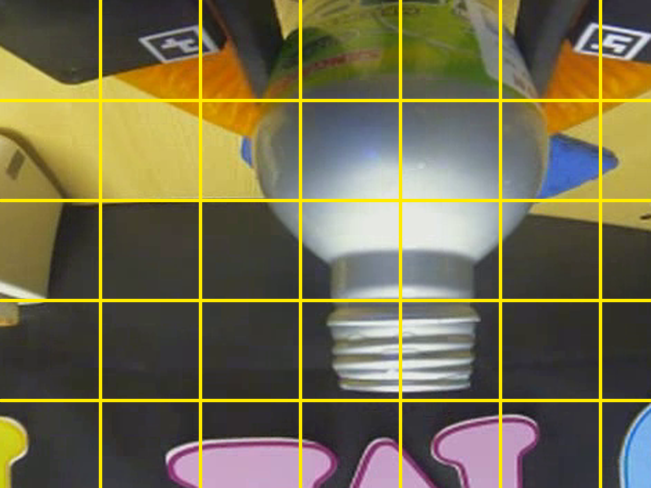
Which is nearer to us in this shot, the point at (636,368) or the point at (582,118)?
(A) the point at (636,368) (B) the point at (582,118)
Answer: (B) the point at (582,118)
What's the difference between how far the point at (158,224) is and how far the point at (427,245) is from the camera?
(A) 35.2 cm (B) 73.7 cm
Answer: (A) 35.2 cm
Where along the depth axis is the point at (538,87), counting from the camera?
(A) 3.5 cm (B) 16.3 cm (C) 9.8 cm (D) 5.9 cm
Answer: (C) 9.8 cm
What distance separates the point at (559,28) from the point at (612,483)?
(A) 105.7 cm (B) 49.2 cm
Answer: (B) 49.2 cm
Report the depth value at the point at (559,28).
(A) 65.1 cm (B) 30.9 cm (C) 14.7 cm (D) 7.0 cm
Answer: (D) 7.0 cm
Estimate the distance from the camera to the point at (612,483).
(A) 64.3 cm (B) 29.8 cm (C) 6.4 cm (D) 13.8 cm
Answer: (B) 29.8 cm
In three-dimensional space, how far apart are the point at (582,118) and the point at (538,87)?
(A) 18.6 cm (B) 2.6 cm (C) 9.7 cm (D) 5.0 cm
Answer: (B) 2.6 cm
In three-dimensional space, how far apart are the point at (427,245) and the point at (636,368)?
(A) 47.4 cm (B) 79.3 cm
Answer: (A) 47.4 cm
